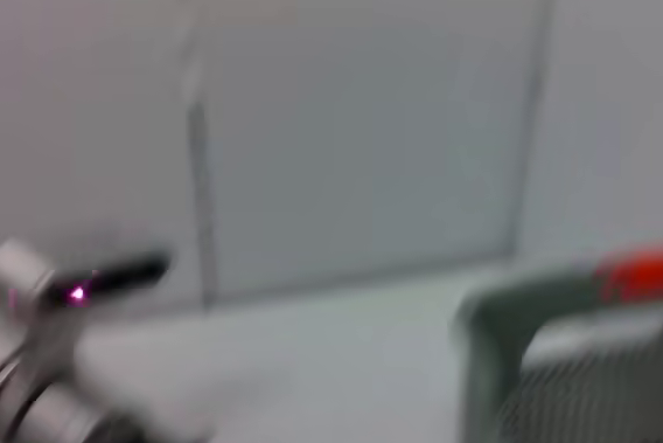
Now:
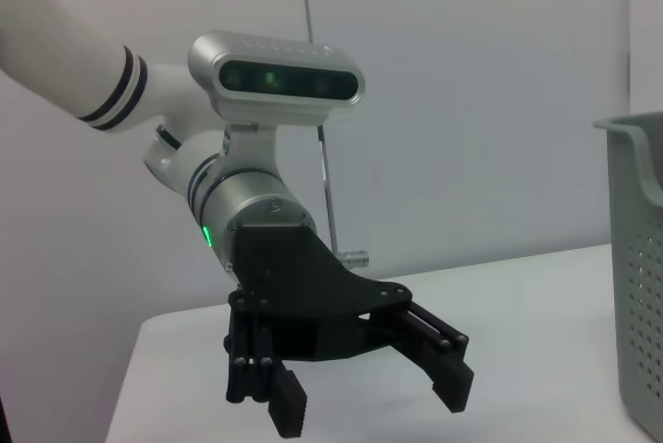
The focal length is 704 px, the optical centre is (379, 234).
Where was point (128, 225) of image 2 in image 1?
out of view
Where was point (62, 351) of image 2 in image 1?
out of view
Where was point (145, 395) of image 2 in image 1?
out of view
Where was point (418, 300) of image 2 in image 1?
[298, 327]
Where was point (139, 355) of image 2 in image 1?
out of view
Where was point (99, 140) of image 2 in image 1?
out of view
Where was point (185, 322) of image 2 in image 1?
hidden
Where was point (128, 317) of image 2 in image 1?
out of view
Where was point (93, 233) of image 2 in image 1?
out of view
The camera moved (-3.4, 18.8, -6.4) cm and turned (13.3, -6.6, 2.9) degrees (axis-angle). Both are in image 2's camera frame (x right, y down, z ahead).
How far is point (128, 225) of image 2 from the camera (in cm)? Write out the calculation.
Match in image 1: out of view, so can't triangulate
Estimated depth ≈ 81.4 cm
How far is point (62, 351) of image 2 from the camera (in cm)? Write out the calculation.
Match in image 1: out of view, so can't triangulate
Estimated depth ≈ 82.7 cm
